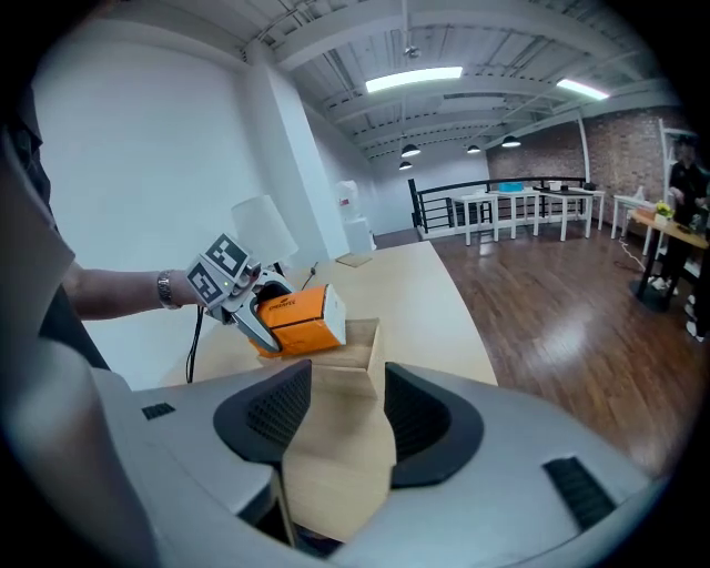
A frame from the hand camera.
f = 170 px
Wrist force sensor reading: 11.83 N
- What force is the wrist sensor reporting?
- The wrist sensor is reporting a force of 11.83 N.
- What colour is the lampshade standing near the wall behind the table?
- White
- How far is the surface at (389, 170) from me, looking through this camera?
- about 14.0 feet
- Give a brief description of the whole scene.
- In a large room with white walls and a brick section, a gripper with black-and-white square markers holds a packet over a light wooden table. A wooden box sits on the table, and the jaws of another gripper fill the foreground. White tables stand in the background on a dark wood floor, and a person is at the far right.
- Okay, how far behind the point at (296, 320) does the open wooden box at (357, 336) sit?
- about 0.3 feet
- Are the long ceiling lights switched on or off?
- The long ceiling lights are switched on.
